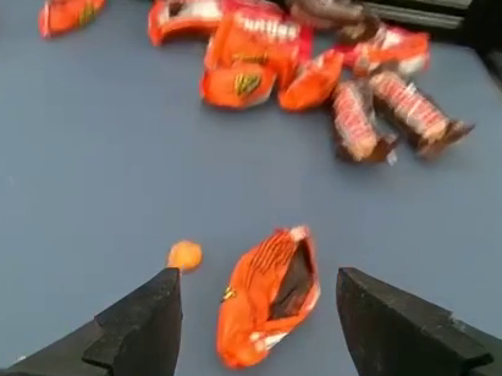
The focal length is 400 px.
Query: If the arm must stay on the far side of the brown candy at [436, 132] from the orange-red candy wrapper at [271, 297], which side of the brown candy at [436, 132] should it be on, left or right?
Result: right
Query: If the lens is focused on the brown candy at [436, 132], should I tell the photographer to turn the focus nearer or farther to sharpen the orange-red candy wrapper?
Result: nearer
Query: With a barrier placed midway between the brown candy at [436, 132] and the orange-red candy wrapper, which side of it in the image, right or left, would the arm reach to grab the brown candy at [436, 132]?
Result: right
